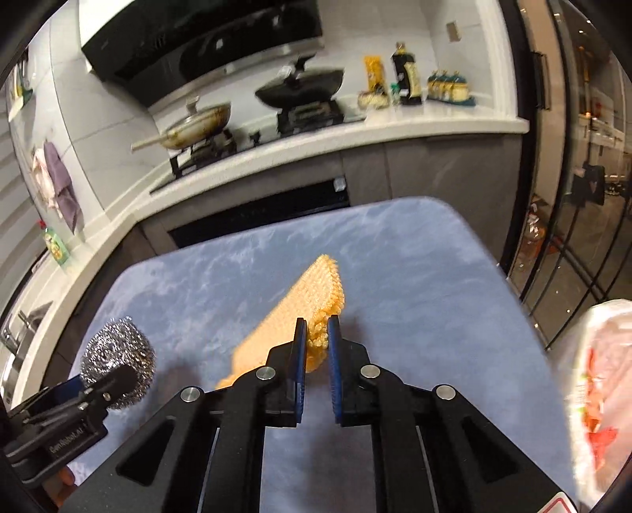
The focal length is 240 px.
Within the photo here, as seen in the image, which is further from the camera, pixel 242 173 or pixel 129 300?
pixel 242 173

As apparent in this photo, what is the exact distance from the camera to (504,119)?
18.86 inches

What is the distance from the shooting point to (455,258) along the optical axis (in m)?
0.250

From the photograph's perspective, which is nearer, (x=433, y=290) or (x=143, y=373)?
(x=143, y=373)

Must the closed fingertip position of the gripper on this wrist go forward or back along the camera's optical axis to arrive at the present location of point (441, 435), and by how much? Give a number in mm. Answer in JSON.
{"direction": "back", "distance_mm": 82}

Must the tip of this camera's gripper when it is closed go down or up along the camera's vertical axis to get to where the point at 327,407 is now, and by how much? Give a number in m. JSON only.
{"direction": "down", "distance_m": 0.076}

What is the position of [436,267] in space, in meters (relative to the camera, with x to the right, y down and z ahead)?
(0.132, 0.002, 0.249)

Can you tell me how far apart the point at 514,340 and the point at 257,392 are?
22.0 cm

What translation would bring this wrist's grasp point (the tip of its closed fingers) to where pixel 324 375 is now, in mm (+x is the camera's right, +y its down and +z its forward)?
(5, 57, 64)

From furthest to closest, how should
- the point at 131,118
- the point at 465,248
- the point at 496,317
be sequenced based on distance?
the point at 131,118
the point at 465,248
the point at 496,317

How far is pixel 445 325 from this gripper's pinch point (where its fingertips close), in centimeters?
13.5

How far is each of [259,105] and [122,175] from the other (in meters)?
0.683

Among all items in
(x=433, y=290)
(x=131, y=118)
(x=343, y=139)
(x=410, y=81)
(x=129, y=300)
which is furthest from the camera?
(x=131, y=118)

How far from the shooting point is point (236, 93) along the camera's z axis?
884 mm

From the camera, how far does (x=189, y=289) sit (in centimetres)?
32.6

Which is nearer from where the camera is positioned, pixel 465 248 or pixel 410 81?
pixel 465 248

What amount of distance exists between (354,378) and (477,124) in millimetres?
746

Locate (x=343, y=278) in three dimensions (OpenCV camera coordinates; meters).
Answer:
(0.029, 0.015, 0.272)

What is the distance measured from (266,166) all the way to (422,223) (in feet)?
1.427

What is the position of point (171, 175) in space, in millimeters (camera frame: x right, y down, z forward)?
(-572, -351, 788)

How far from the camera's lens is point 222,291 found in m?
0.305

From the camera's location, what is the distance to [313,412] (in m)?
0.169

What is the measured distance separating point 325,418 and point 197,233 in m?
0.712

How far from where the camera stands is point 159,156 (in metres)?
0.958

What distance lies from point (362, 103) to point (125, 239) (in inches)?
37.30

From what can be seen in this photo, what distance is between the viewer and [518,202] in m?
0.666

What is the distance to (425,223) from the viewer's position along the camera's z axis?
1.016 ft
